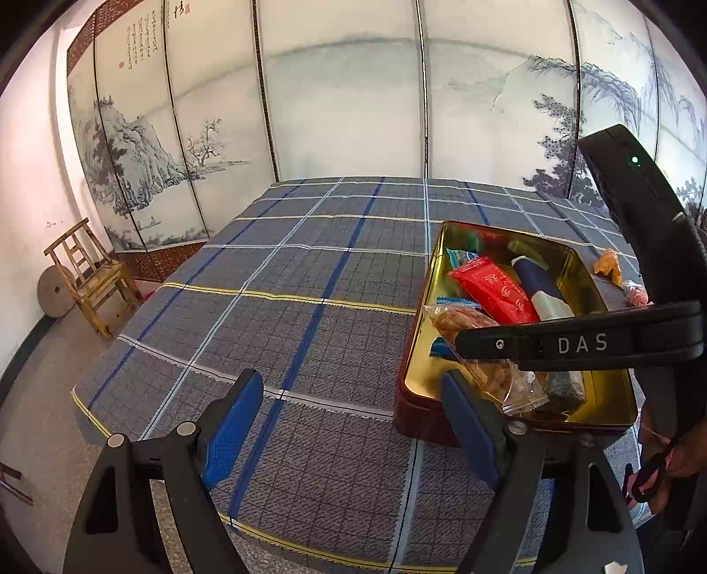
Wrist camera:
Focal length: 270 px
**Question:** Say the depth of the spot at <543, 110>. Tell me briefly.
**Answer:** 50.1 cm from the camera.

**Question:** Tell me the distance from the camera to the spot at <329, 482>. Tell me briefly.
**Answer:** 14.3 cm or so.

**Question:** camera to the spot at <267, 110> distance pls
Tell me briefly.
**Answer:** That's 69.6 cm.

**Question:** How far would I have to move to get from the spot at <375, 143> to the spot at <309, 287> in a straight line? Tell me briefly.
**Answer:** approx 63.6 cm

